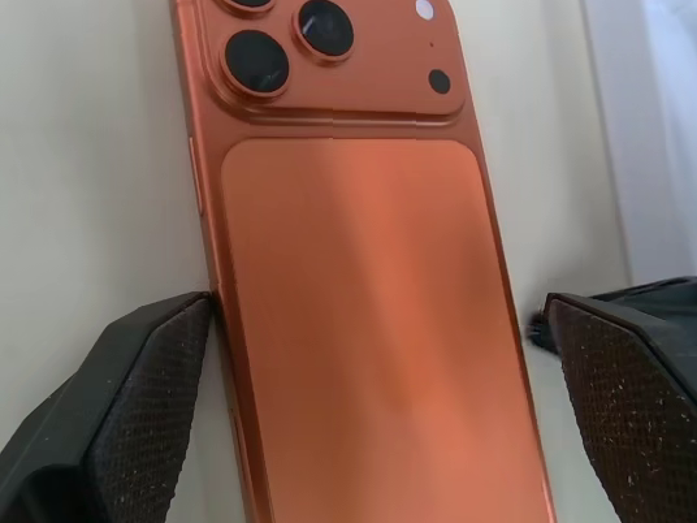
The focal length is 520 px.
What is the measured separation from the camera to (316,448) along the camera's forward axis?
0.093 metres

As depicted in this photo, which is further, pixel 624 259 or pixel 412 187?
pixel 624 259

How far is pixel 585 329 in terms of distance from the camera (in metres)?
0.089

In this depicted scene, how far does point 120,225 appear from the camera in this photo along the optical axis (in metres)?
0.093

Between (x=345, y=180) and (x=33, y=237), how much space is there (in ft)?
0.191

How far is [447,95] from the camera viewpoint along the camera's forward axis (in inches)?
4.82

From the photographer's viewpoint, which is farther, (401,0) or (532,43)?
(532,43)

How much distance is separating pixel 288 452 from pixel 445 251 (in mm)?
55

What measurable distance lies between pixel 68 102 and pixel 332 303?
0.061 meters

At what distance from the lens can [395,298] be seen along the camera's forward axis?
0.107 metres

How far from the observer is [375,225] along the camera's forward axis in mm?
107

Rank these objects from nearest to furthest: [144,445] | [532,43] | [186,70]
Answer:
[144,445] < [186,70] < [532,43]

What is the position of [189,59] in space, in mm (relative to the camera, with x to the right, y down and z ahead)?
(-29, -37, 93)

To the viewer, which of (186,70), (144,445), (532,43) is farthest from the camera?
(532,43)

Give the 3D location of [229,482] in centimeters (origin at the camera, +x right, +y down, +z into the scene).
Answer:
(-2.2, 4.1, 9.4)

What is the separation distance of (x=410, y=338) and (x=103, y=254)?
0.062 meters

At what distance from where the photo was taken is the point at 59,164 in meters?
0.089

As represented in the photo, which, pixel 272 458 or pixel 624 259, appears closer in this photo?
pixel 272 458

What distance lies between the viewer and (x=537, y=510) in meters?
0.118

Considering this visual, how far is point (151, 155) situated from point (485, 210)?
0.076m

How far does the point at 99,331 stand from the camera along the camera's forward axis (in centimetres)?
8.9

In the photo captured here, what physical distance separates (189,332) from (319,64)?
0.060m

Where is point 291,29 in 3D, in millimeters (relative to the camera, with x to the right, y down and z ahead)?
(-11, -46, 102)
